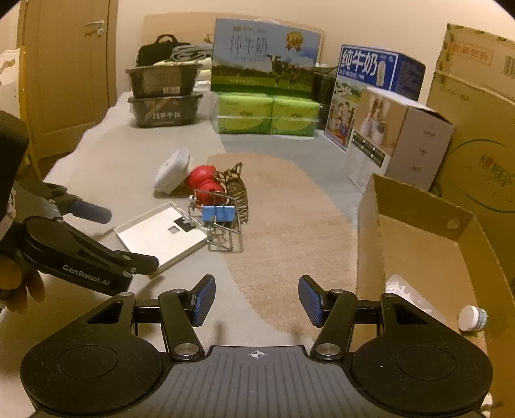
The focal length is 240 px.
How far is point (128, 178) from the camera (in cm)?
35.5
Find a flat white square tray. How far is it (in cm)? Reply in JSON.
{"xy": [161, 235], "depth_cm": 26.7}
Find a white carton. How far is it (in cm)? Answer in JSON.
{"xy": [399, 138], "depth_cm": 29.5}
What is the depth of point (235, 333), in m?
0.188
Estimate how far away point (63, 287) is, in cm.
18.6
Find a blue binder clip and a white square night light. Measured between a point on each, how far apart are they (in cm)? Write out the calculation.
Blue binder clip: at (219, 214), depth ≈ 28.3 cm
White square night light: at (172, 170), depth ≈ 30.0 cm
Difference across the image ≈ 8.9 cm
Depth difference = 30.0 - 28.3 = 1.7 cm
Distance = sqrt(difference across the image^2 + depth difference^2) = sqrt(8.9^2 + 1.7^2) = 9.1 cm
